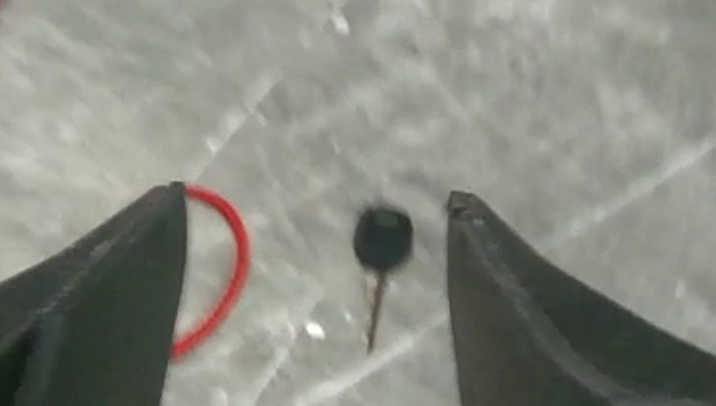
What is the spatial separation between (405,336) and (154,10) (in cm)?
18.7

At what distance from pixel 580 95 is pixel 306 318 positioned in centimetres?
17.1

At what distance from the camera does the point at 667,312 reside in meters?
0.40

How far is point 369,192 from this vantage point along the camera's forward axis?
392 millimetres

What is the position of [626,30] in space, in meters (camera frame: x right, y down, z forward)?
(0.136, -0.088, 0.428)

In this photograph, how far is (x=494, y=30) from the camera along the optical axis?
417mm

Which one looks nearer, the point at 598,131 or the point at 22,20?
the point at 22,20

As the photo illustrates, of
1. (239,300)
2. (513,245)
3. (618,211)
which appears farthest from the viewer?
(618,211)

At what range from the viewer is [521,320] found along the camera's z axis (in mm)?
90

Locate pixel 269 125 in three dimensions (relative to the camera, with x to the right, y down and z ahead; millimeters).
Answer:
(-41, -36, 390)

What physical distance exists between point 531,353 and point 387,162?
31.6 centimetres

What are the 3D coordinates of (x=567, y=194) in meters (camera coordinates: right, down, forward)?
(0.098, -0.005, 0.407)

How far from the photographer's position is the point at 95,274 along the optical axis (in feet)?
0.33

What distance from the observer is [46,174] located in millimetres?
371

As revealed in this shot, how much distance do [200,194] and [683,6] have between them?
264 mm

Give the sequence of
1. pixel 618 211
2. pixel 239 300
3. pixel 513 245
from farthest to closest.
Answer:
pixel 618 211 → pixel 239 300 → pixel 513 245

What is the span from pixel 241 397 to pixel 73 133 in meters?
0.14

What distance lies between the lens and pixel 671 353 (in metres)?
0.08

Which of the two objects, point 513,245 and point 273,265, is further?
point 273,265

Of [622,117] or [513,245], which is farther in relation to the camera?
[622,117]

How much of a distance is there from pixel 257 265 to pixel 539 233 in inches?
5.13

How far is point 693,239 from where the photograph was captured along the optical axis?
0.41m

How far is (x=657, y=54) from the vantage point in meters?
0.43
